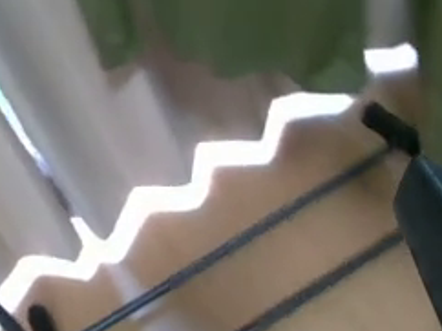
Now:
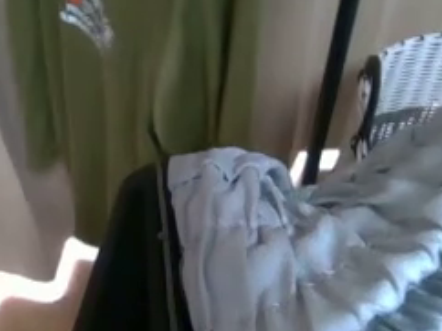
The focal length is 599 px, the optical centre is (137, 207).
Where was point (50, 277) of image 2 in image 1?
[187, 180]
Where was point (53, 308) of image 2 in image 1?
[198, 214]
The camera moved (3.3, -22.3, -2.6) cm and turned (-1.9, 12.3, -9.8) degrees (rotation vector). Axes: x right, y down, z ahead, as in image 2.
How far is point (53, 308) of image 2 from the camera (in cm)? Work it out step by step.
Same point in image 1: (198, 214)
Lens distortion: small
With the camera's turn undone = (198, 214) rotated by (1.9, -12.3, 9.8) degrees = (69, 193)
Disparity in y = 193 − 308 = -115 px
Pixels from centre = 193 − 207 = -14 px
Depth = (focal length × move down − pixels from centre × move ahead) / disparity = (599 × (-22.3) − (-14) × (-2.6)) / (-115) = (-13357.7 − 36.4) / (-115) = -13394.1 / (-115) = 116.5 cm
